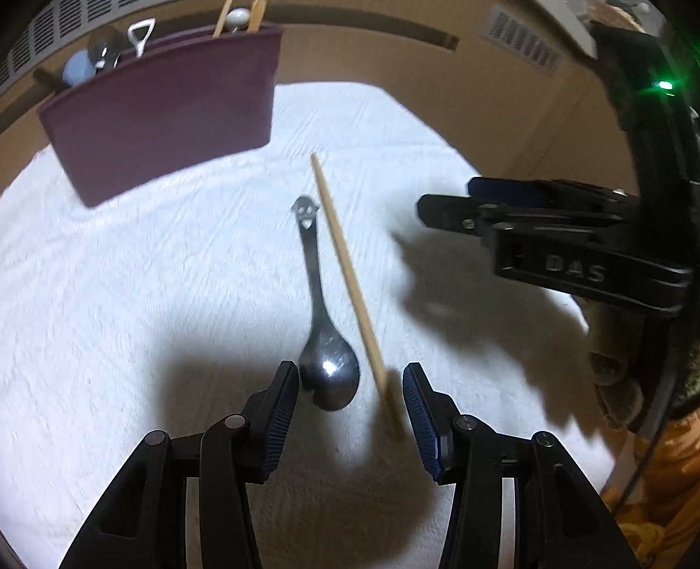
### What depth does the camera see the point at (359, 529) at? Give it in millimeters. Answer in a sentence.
The camera is separated from the point at (359, 529) by 91 mm.

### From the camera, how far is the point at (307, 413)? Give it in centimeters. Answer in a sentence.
The estimated depth of the point at (307, 413) from the camera is 11.6 cm.

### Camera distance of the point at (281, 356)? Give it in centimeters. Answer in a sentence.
The point at (281, 356) has a depth from the camera of 12.7 cm.

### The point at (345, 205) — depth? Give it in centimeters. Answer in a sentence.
The camera is separated from the point at (345, 205) by 18.4 cm.

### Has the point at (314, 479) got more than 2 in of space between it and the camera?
yes

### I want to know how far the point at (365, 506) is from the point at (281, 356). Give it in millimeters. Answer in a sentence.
The vector from the point at (365, 506) to the point at (281, 356) has a length of 83 mm.

